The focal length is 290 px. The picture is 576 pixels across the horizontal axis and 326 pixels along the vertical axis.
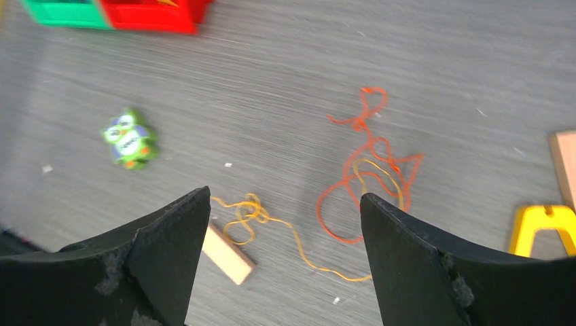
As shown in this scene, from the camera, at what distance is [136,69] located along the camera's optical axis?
382 mm

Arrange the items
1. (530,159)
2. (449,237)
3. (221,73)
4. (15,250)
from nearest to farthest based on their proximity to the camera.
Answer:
(449,237) < (530,159) < (221,73) < (15,250)

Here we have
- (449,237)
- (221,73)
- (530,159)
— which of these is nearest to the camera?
(449,237)

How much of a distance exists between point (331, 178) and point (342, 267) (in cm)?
9.1

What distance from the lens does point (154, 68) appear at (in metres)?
0.375

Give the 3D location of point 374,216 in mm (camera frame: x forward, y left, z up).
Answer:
(126, -36, -23)

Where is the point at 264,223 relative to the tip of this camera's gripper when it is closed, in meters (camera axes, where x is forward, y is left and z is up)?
(0.173, 0.024, -0.048)

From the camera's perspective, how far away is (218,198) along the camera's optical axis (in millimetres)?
338

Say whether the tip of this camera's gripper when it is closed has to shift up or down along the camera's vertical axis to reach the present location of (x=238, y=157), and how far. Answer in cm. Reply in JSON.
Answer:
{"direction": "up", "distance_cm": 2.5}

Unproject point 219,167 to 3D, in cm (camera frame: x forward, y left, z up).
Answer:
(34.1, 8.1, -0.4)

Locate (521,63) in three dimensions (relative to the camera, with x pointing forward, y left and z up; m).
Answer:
(0.272, -0.217, 0.094)

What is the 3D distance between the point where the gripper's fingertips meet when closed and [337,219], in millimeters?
168

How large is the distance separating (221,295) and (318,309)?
0.109 metres

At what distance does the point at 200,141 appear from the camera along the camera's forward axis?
35.0 centimetres

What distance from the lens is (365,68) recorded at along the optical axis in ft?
1.011

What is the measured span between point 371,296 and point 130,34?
0.435 meters

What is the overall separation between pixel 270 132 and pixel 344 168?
0.297ft

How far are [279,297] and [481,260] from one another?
11.10 inches

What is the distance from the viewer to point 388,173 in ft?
0.966

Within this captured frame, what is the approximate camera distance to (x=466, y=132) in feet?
0.918

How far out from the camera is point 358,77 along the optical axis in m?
0.310

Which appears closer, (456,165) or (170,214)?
(170,214)

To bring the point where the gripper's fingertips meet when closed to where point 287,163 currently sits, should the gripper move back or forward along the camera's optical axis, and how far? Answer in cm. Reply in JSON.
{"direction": "forward", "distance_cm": 17.2}

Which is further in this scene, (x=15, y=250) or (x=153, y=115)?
(x=15, y=250)

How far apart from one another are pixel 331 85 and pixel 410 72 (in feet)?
0.263

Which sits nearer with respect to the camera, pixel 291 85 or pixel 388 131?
pixel 388 131

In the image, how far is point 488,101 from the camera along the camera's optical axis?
27.7cm
